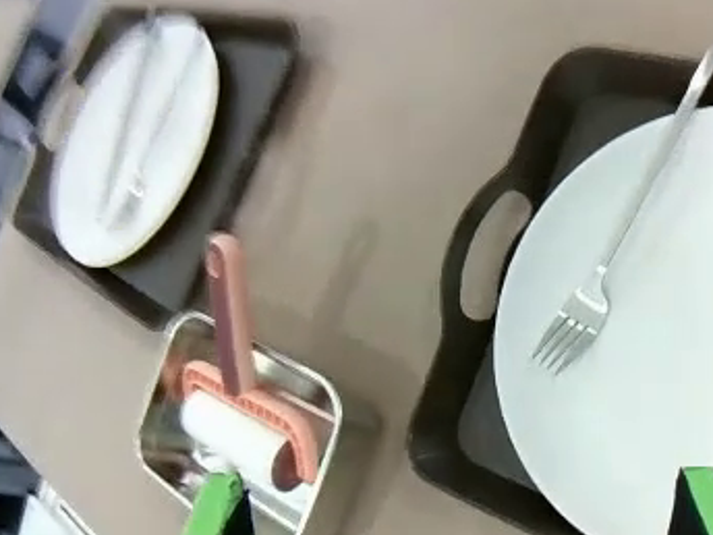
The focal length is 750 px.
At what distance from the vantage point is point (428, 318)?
1.627 feet

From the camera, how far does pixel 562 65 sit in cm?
44.9

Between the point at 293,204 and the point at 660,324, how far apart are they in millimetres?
315

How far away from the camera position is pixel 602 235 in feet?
1.355

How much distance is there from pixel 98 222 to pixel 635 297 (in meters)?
0.565

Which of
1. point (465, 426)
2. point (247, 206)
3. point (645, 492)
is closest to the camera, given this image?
point (645, 492)

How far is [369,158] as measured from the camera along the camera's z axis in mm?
564

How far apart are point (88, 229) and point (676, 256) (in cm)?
59.5

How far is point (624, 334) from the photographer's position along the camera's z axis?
397 millimetres

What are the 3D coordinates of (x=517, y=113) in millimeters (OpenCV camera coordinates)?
(107, -106, 496)

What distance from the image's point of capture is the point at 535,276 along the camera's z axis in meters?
0.431

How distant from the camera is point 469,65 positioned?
53.1 cm

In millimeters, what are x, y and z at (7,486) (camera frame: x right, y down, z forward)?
(-1116, 660, 2123)

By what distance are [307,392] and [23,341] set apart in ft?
1.552

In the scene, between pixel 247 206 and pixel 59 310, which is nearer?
pixel 247 206

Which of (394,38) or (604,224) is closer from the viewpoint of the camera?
(604,224)

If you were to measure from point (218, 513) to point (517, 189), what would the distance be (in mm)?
363

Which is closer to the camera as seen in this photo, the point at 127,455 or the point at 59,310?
the point at 127,455

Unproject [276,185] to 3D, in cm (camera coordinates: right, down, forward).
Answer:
(-6.7, -6.7, 61.9)

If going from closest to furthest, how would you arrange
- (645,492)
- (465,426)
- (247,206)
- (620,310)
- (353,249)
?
1. (645,492)
2. (620,310)
3. (465,426)
4. (353,249)
5. (247,206)

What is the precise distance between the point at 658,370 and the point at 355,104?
1.064 feet

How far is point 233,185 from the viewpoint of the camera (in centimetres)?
64.4

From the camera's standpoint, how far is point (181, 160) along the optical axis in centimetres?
68.6
